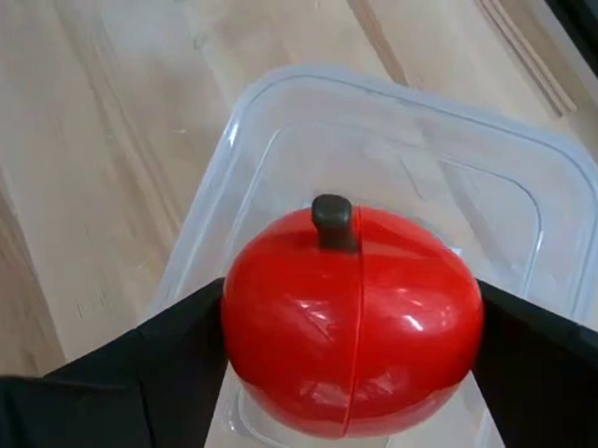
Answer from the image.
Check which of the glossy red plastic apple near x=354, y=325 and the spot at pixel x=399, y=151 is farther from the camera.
the spot at pixel x=399, y=151

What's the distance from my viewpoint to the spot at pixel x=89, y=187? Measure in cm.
~22.8 centimeters

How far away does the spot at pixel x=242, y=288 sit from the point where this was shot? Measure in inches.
~3.3 inches

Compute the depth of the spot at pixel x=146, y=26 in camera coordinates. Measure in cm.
~24.0 centimeters

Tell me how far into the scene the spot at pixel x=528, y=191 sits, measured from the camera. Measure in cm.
~20.3 centimeters

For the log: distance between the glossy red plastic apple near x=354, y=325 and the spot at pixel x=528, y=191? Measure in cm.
~17.0 centimeters

